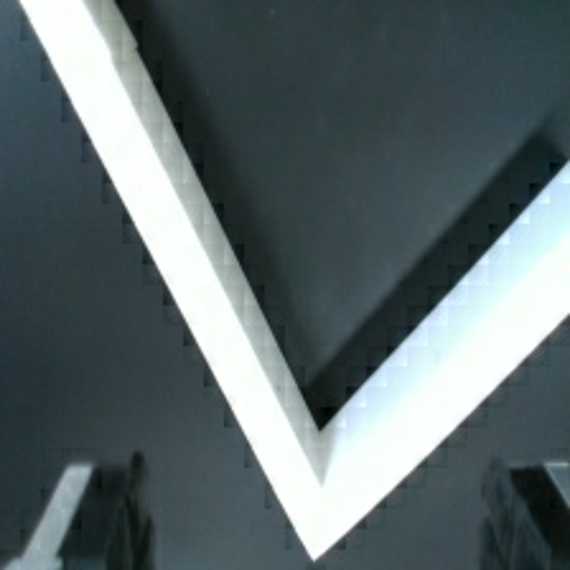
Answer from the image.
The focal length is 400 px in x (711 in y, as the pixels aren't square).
the point at 217,59 z-depth:
18.9 centimetres
3D dist the point at 123,57 to the point at 283,413:
11.7 centimetres
more distant of the point at 283,413 / the point at 90,433:
The point at 90,433
the point at 459,520 vs the point at 123,57 nearer:
The point at 123,57
distance the point at 90,433 to the point at 217,59:
14.3 centimetres
